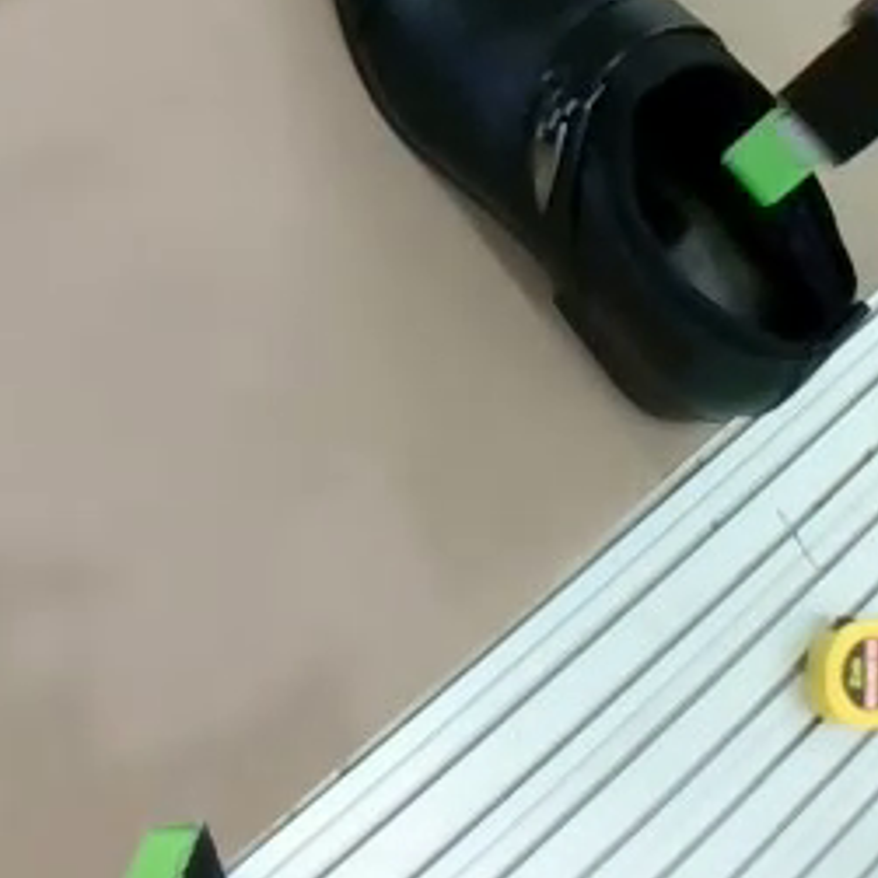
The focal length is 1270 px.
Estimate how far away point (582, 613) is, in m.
0.622
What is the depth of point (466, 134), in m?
0.426
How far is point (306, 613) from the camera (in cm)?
42.7
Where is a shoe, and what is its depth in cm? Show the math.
Location: (526, 61)
Edge pixels: (463, 187), (673, 2)
Size in pixels = √((673 - 463)² + (187 - 2)²) = 280 px
Actual size ≈ 9.7 cm
Distance = focal length · actual size / size in pixels = 1270 · 9.7 / 280 = 44.0 cm
